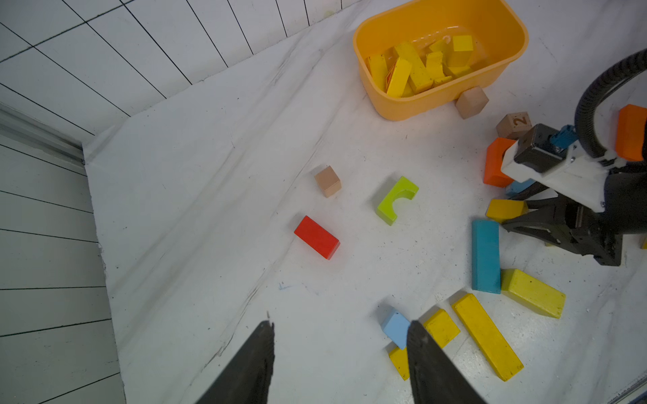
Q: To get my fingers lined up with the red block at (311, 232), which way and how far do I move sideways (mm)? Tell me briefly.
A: Looks like 31 mm to the left.
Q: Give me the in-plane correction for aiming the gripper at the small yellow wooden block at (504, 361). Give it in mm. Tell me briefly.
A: 202 mm to the right and 191 mm down.
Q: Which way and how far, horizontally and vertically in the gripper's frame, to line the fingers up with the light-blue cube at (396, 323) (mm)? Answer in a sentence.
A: Move the gripper 76 mm to the right and 159 mm down.
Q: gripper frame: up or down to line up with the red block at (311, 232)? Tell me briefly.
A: Move down.
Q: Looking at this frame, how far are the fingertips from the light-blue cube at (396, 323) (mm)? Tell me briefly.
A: approx 214 mm
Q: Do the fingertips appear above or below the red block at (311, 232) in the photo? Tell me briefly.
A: In the photo, the fingertips are below the red block at (311, 232).
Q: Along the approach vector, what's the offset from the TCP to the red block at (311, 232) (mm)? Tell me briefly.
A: Roughly 201 mm ahead of the tips.
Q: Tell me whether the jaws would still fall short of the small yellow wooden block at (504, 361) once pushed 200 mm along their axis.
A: no
